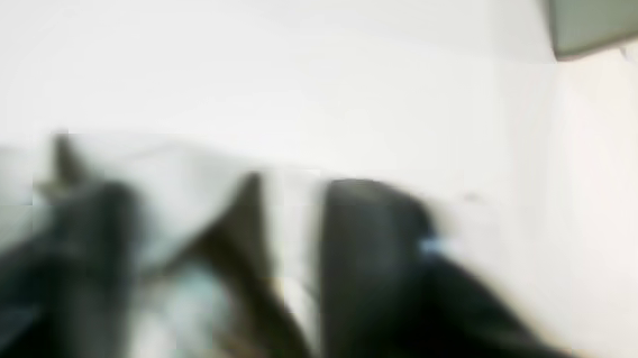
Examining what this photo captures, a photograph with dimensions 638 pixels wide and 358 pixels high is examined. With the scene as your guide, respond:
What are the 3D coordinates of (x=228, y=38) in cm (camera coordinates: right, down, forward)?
(-3.4, -5.0, 22.7)

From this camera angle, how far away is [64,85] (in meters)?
0.16

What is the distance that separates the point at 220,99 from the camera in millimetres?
215

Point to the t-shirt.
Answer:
(213, 330)

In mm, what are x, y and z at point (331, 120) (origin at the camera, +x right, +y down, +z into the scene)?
(4, -25, 275)

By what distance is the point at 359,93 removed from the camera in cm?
30.2

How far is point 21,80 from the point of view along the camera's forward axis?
5.93 inches

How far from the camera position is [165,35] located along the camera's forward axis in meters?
0.20

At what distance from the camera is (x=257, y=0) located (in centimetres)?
24.8

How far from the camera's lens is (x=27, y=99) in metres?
0.15

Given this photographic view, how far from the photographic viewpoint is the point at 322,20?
287 mm
